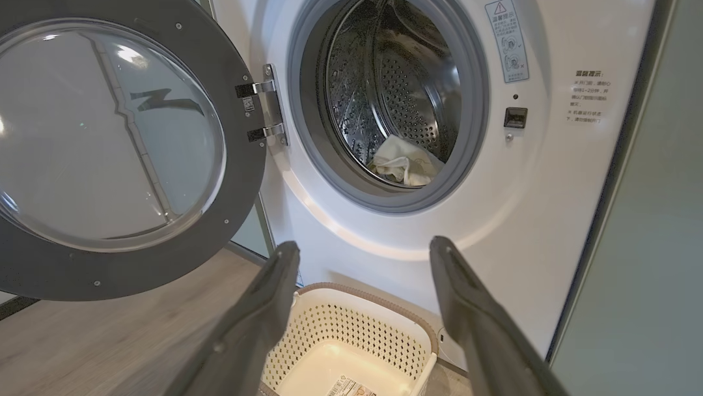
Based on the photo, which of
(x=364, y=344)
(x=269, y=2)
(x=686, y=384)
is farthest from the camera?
(x=364, y=344)

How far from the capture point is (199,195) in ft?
1.716

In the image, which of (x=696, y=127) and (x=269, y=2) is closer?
(x=696, y=127)

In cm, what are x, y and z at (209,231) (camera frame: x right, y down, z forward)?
(-23.9, 5.7, 54.3)

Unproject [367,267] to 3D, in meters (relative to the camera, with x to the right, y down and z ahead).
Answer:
(0.030, 0.131, 0.594)

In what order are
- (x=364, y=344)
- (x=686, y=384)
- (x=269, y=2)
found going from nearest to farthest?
(x=686, y=384) → (x=269, y=2) → (x=364, y=344)

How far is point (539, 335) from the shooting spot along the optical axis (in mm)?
421

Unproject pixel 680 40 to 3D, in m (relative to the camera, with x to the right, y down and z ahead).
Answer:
(0.253, -0.122, 0.225)

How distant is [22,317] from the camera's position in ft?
2.938

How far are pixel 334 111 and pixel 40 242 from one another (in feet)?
1.527

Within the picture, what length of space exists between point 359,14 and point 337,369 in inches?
25.62

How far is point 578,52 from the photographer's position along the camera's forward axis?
0.268 metres

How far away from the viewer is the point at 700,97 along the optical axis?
0.230 meters

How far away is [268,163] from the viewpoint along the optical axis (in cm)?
64.6

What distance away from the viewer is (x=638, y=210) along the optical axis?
0.946 ft

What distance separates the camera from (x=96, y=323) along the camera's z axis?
84.1 centimetres

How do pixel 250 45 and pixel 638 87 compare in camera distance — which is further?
pixel 250 45

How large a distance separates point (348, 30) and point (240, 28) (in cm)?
18.2

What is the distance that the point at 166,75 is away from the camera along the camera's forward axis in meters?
0.450

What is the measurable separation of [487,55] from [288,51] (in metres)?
0.302

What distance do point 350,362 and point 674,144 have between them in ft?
1.968

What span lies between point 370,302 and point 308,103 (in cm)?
37.4

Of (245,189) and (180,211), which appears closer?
(180,211)
